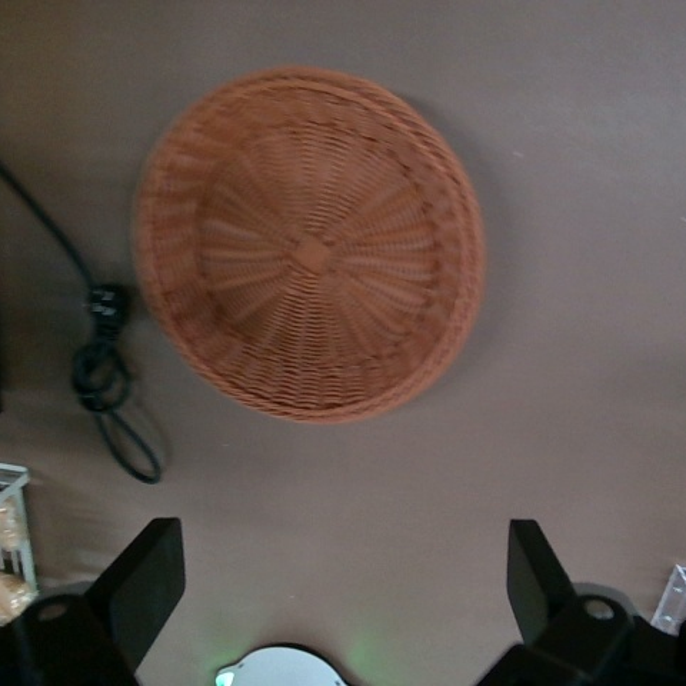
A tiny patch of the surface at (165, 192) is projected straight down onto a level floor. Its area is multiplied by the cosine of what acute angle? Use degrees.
55
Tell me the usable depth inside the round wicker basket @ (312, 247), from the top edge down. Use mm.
44
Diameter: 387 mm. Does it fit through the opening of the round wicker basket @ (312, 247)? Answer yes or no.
No.
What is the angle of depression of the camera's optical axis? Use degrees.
67
